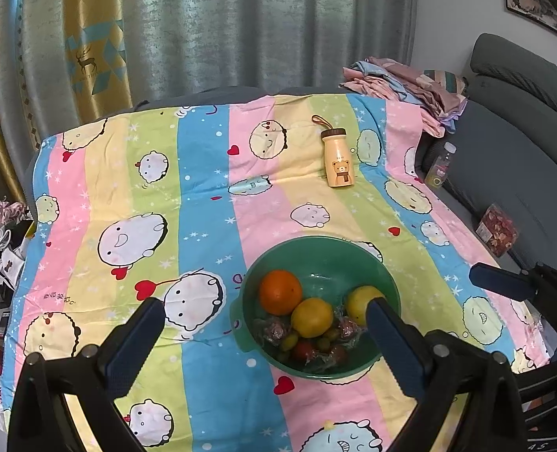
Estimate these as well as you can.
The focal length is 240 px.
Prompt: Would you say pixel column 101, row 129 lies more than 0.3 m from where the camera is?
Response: Yes

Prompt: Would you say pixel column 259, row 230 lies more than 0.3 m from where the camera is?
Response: Yes

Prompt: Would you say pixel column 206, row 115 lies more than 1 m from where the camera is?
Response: No

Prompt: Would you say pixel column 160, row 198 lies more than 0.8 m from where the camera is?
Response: No

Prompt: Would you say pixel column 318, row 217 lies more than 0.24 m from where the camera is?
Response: Yes

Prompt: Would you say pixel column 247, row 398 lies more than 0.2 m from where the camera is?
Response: Yes

